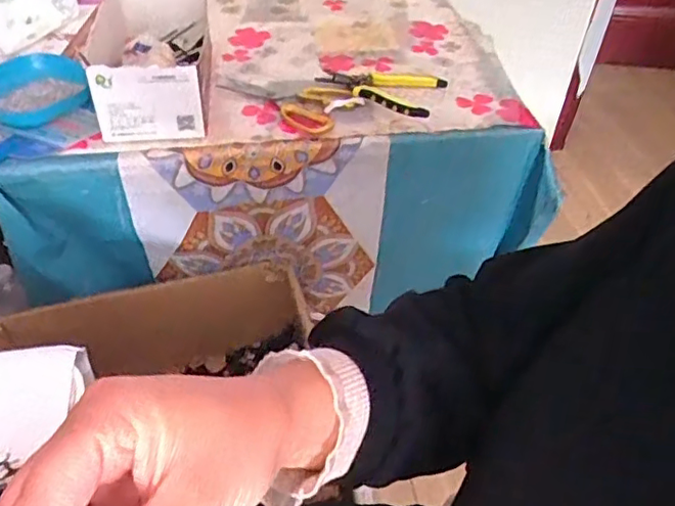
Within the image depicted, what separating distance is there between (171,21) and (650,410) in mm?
800

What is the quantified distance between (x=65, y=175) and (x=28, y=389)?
11.27 inches

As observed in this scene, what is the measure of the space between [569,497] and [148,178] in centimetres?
57.7

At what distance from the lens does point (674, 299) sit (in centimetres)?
27.1

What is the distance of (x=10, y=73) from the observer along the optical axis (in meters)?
0.797

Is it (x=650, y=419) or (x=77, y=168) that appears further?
(x=77, y=168)

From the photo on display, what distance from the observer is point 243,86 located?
2.687 feet

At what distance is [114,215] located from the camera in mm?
757

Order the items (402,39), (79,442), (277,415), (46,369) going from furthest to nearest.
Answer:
(402,39)
(46,369)
(277,415)
(79,442)

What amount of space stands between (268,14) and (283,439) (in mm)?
846

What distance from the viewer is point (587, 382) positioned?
0.300 m

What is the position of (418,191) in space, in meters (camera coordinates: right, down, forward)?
(0.107, -0.081, 0.826)

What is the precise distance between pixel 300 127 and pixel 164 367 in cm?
43.8

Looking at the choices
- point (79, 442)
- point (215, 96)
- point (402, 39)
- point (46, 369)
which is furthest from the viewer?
point (402, 39)

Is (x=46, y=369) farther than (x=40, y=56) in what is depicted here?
No

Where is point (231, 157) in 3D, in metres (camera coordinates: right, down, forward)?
(-0.125, -0.112, 0.729)

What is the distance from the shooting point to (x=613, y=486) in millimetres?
289

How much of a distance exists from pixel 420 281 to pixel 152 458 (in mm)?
741

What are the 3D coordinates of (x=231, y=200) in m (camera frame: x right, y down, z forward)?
(-0.132, -0.065, 0.769)

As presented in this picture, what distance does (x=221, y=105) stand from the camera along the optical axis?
790 millimetres

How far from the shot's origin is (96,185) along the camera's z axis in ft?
2.347

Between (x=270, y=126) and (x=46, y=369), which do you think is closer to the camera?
(x=46, y=369)

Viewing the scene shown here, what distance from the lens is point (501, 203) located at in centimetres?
84.4
